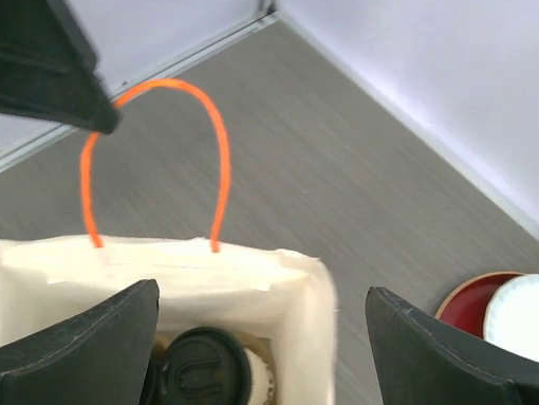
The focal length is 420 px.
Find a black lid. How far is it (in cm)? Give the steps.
Pixel: (206, 376)
Edge pixels: (160, 382), (251, 382)
Apparent size = 251 − 160 = 91 px
Real size ≈ 7.8 cm
Distance from the camera = focal length × real size ÷ apparent size = 420 × 7.8 ÷ 91 = 36.0 cm
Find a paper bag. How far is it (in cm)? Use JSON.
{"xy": [20, 287], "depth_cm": 26.7}
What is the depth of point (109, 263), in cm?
26.9
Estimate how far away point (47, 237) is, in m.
0.519
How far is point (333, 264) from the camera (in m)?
0.562
